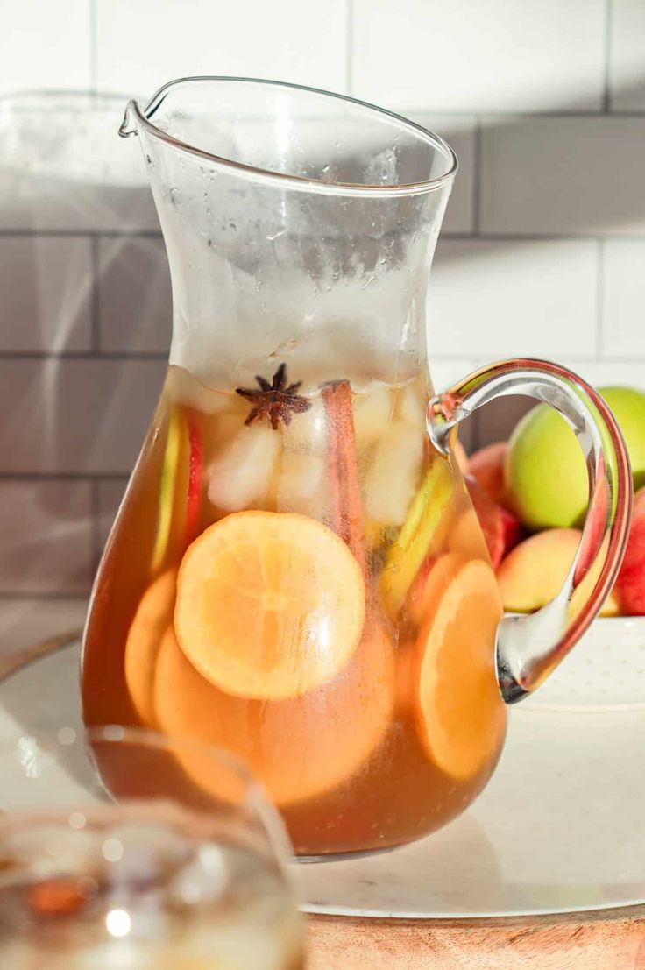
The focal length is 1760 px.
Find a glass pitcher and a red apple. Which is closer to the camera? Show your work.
Glass pitcher: at (320, 479), depth ≈ 55.0 cm
Red apple: at (493, 522), depth ≈ 80.9 cm
Depths: 55.0 < 80.9
Closer: glass pitcher
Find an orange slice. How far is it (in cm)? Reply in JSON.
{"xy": [280, 725], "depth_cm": 54.1}
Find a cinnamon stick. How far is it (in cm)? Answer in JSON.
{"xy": [343, 470], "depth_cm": 55.3}
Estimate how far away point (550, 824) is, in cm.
59.8
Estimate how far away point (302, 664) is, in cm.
54.1
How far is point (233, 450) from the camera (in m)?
0.55
